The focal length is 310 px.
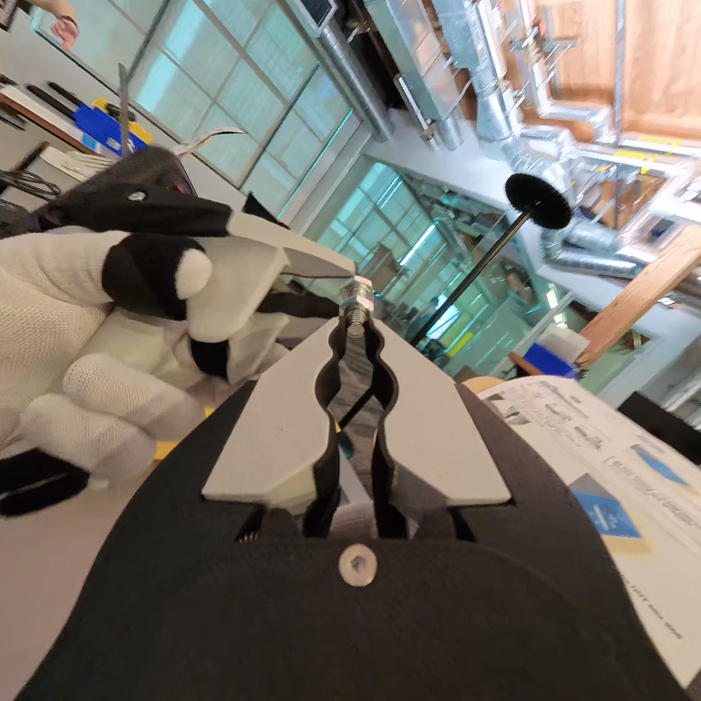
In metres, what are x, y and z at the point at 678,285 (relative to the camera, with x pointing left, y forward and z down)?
(-2.455, 2.268, -0.478)

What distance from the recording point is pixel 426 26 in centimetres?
271.8

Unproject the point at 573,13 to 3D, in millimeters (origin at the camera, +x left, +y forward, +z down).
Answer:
(-1668, 2302, -2504)

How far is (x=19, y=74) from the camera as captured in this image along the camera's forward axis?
307.6cm

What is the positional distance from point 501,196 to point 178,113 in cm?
400.7

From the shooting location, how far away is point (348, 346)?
4852 millimetres

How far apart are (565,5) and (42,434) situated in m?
3.800

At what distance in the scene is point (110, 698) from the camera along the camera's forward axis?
0.037 meters

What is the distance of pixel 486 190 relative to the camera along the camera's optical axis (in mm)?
3221

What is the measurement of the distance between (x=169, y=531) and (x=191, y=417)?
9.3 cm

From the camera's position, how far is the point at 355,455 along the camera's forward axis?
7.212 ft

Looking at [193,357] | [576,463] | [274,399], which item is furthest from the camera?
[576,463]

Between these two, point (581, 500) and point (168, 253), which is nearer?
point (168, 253)

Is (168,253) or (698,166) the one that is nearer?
(168,253)

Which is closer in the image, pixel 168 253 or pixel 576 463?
pixel 168 253

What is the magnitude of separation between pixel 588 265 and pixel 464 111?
7.534 ft

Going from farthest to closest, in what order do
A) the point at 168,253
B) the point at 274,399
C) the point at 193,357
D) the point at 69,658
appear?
the point at 193,357
the point at 168,253
the point at 274,399
the point at 69,658

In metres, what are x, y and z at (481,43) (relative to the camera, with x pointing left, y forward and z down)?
(-0.987, 2.331, -2.302)

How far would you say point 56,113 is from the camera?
137.4cm

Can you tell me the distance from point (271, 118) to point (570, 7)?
3.542 meters

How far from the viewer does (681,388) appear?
3105 millimetres

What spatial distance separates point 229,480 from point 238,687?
1.34 inches

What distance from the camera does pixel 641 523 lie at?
0.301 metres
